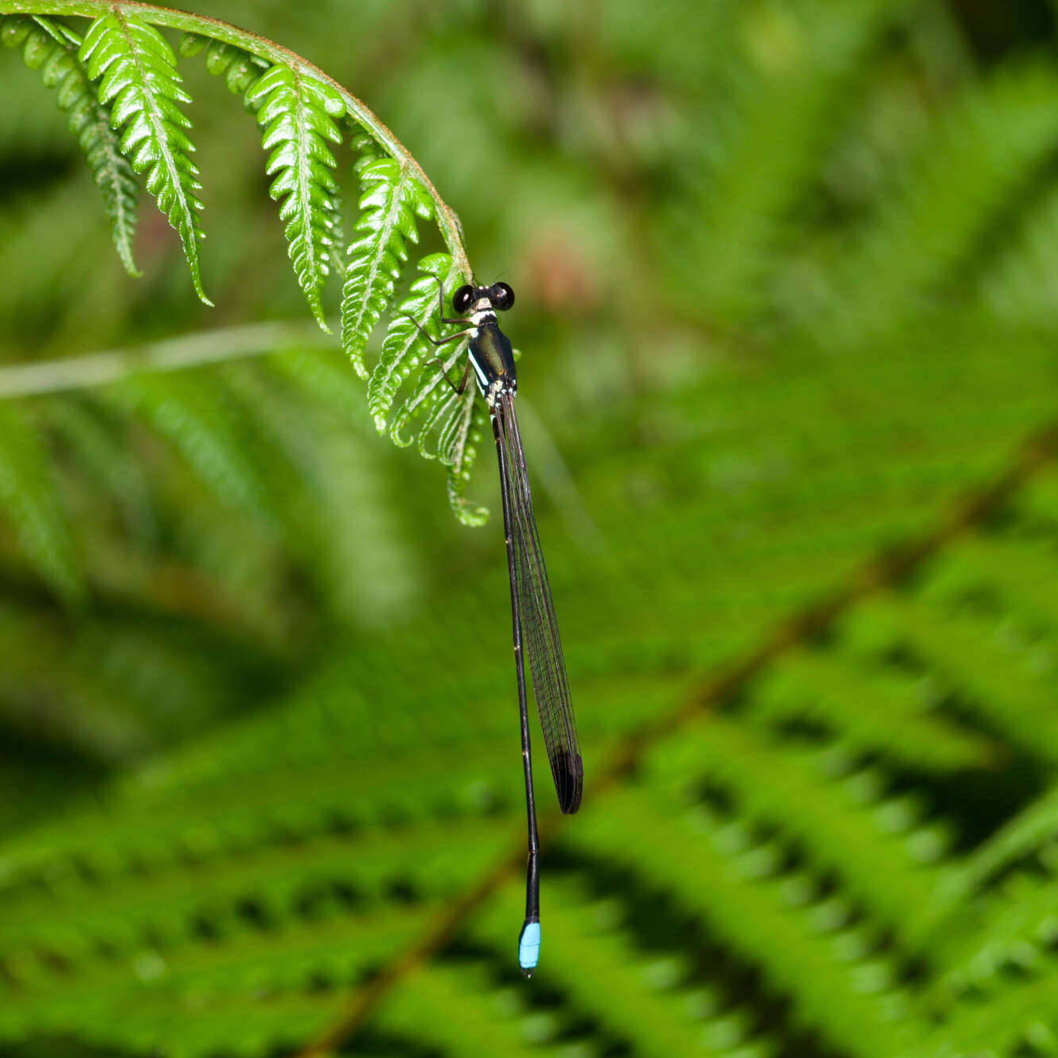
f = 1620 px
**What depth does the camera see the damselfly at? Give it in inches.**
~4.9 in

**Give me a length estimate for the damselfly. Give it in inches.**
~1.9 in

